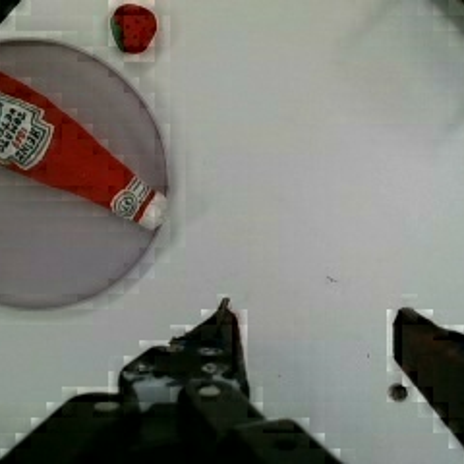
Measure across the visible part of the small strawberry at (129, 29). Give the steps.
Real size ≈ 4.1 cm
Opposite edges: (113, 29), (155, 29)
Size in the image = 155 - 113 = 42 px
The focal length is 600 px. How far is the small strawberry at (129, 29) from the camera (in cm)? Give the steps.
Depth = focal length × real size / size in the image = 600 × 4.1 / 42 = 58.6 cm
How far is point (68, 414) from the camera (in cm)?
10.0
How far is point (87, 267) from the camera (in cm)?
56.7
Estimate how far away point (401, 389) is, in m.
0.581
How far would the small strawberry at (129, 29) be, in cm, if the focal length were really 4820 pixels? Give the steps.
Depth = focal length × real size / size in the image = 4820 × 4.1 / 42 = 470.5 cm
